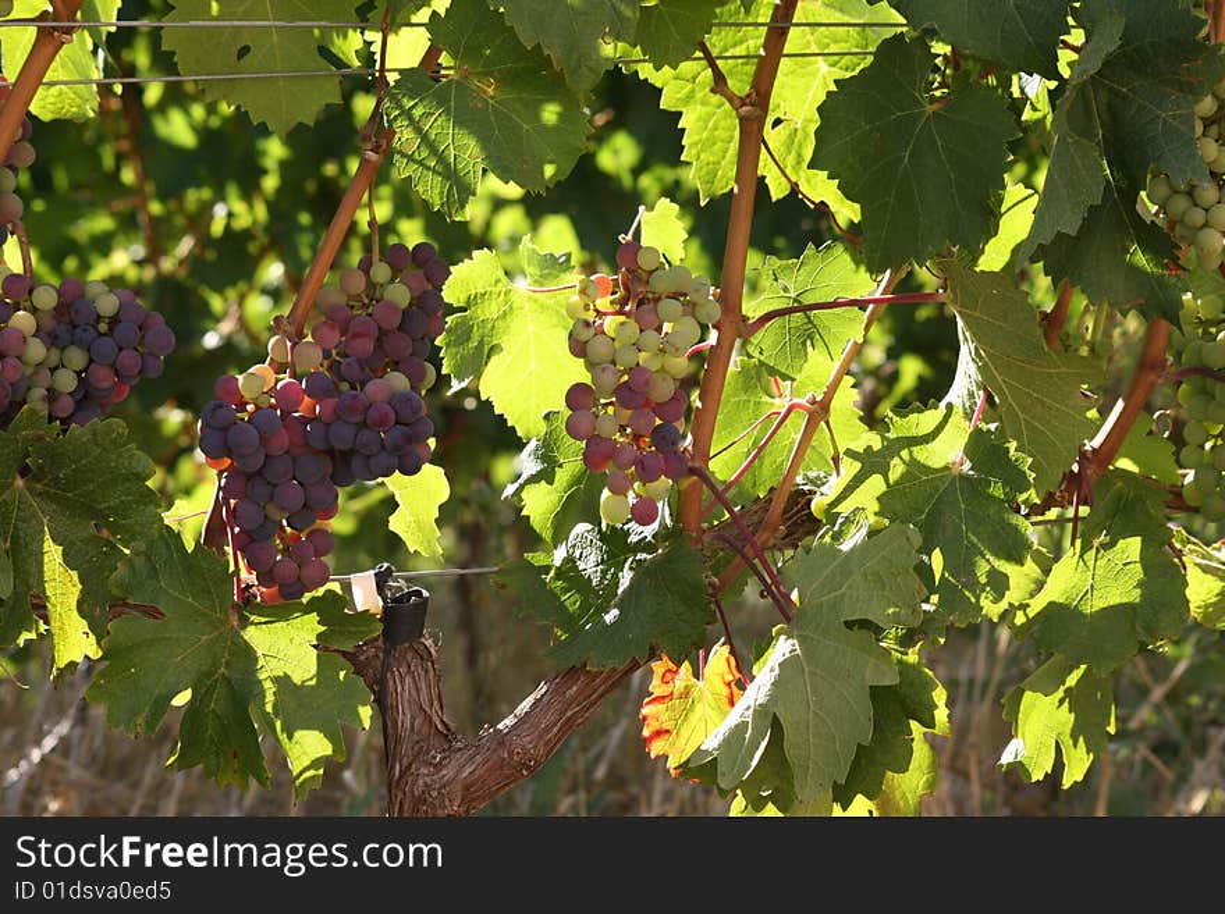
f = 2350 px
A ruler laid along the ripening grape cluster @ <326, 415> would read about 0.6 ft.
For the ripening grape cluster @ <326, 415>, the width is 0.4 ft.
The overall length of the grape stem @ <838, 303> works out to 0.4 ft.
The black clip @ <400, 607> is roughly 0.1 ft across.
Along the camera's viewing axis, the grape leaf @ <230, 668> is 4.1 ft out.
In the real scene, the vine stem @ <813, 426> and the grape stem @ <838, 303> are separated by 0.3 ft, point to point.
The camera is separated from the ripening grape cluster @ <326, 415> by 4.1 ft.
